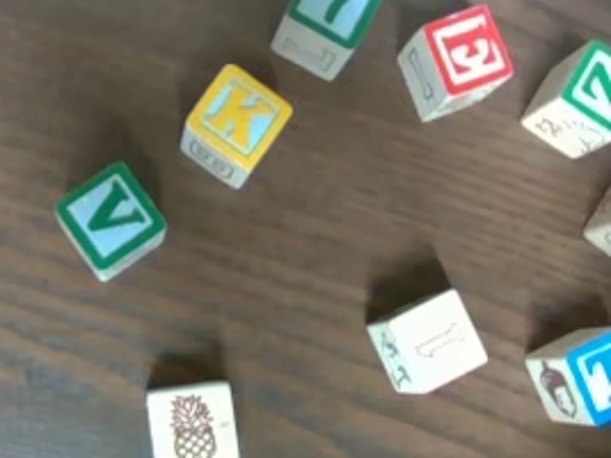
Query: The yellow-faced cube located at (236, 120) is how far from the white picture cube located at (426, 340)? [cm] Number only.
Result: 10.8
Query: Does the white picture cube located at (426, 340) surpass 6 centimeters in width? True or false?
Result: false
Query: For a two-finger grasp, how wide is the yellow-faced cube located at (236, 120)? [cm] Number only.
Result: 2.9
